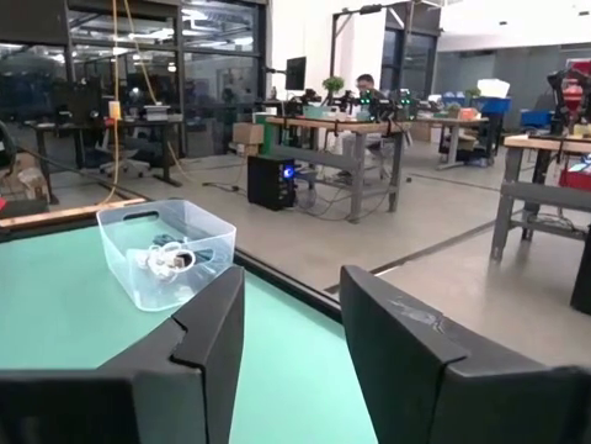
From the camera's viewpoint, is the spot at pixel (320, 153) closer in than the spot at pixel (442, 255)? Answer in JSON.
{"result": false}

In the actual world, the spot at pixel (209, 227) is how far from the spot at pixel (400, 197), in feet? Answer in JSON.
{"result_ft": 12.4}

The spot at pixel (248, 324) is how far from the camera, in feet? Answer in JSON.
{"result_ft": 1.4}

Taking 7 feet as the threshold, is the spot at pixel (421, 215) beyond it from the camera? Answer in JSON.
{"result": true}

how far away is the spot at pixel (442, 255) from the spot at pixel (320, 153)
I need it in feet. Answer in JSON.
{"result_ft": 4.4}

